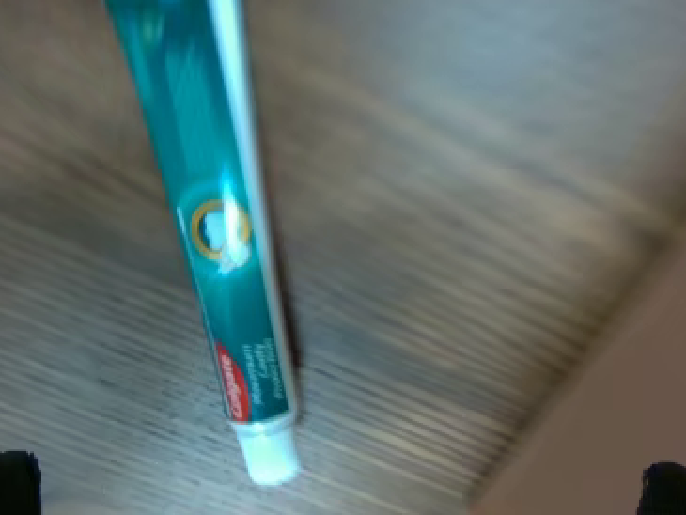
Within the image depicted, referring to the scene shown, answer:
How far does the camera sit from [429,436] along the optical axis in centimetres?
19.6

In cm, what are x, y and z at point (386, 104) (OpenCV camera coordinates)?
(1.2, -4.1, 16.5)

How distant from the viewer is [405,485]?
201mm

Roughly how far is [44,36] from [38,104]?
0.056ft

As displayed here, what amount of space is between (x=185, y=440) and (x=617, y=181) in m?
0.152

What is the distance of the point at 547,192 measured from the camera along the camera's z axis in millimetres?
174

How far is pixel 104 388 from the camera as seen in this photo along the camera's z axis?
18.5 centimetres

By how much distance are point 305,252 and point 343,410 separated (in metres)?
0.053

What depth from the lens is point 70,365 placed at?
0.183 metres

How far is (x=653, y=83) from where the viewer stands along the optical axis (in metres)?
0.167

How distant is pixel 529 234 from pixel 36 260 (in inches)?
5.56

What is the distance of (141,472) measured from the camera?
0.195 metres

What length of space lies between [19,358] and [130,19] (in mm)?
105

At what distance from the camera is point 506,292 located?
7.19 inches

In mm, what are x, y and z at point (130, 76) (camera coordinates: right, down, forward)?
(-55, -47, 160)

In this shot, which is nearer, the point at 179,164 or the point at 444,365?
the point at 179,164

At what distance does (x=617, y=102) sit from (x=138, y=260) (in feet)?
0.463

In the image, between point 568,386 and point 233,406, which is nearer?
point 233,406

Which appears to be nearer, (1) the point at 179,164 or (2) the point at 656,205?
(1) the point at 179,164

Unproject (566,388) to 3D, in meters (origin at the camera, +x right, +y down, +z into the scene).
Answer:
(0.071, 0.041, 0.192)

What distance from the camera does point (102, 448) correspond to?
19.1 centimetres
